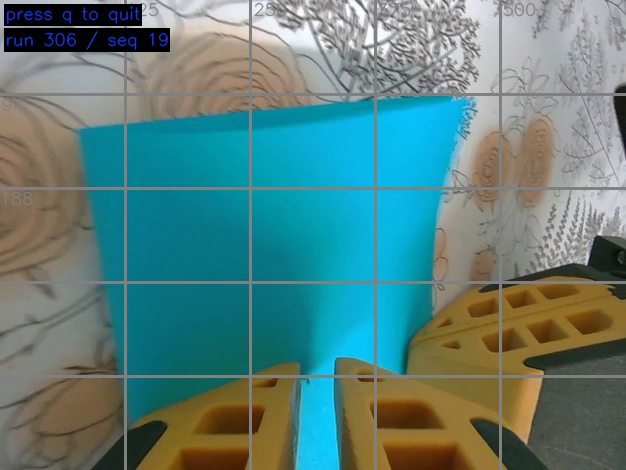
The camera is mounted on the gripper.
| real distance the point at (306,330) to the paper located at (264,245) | 3 centimetres |
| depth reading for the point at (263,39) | 7 centimetres |
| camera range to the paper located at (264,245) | 8 centimetres |
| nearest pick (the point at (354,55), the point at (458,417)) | the point at (458,417) |
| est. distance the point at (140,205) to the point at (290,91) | 4 centimetres |
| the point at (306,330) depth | 9 centimetres |
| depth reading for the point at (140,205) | 6 centimetres |
